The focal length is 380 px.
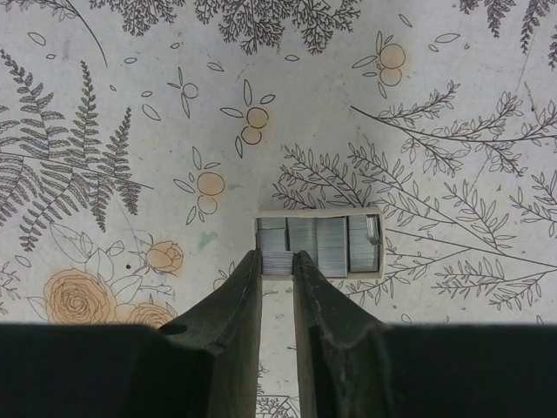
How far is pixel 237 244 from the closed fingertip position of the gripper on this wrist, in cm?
3.6

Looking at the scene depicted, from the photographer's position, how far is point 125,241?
18.5cm

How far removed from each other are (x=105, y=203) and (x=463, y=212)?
16.6 cm

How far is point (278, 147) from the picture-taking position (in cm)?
16.7

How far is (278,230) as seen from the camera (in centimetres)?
16.5

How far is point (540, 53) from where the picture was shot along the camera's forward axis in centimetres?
14.7

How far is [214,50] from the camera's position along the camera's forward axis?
0.160 meters

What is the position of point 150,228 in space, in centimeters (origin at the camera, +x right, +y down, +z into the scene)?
(-6.2, 1.0, 18.2)

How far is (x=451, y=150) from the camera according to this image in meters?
0.159

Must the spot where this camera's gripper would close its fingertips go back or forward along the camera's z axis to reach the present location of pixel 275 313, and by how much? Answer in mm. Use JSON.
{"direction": "forward", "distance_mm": 36}

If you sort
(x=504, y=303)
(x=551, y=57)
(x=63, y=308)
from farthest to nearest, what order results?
(x=63, y=308) > (x=504, y=303) > (x=551, y=57)

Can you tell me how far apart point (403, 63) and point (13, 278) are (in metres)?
0.218

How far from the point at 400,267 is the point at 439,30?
101 mm

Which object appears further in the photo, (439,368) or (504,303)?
(504,303)

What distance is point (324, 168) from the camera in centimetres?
16.7

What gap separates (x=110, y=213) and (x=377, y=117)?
0.433 feet

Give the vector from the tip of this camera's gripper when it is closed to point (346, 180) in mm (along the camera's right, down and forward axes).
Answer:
(30, -33, 18)

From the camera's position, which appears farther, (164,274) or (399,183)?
(164,274)

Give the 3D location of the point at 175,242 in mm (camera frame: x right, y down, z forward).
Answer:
(-50, 16, 182)

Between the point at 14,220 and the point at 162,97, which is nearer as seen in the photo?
the point at 162,97

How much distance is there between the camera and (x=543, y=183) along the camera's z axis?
0.518ft

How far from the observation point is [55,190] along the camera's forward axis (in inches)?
7.20

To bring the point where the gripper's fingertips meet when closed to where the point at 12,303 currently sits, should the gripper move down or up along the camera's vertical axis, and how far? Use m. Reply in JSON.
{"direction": "down", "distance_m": 0.031}

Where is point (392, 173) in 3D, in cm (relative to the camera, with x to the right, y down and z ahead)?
(4.9, -1.5, 16.4)

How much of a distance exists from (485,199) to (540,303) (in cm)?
5.7

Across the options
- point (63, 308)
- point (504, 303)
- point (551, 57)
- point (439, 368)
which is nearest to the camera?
point (439, 368)

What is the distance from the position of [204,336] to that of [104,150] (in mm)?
135
